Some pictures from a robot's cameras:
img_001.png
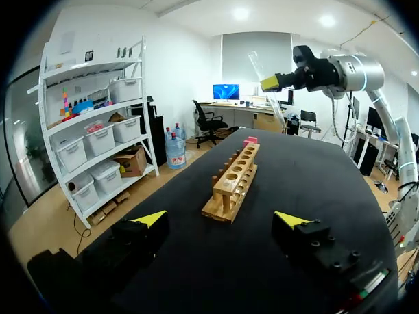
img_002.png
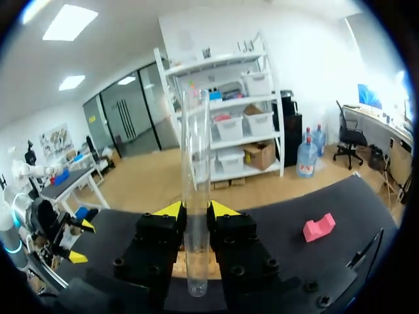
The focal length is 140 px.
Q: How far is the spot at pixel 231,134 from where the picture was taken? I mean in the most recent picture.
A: 1.41 metres.
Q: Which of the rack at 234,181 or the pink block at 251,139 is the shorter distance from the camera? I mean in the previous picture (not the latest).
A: It looks like the rack is nearer.
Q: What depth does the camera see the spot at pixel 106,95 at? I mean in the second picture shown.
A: About 3.22 metres from the camera.
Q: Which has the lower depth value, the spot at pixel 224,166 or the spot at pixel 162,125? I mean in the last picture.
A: The spot at pixel 224,166 sits closer.
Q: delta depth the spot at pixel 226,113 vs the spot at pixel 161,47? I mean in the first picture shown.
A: About 1.34 metres further away.
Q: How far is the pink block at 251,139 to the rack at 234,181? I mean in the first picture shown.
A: Straight line: 0.40 metres.
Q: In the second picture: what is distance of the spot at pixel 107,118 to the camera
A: Approximately 3.51 metres.
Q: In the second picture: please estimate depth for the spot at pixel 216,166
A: 1.75 metres from the camera.
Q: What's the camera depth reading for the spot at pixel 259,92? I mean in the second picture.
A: Roughly 1.18 metres from the viewpoint.
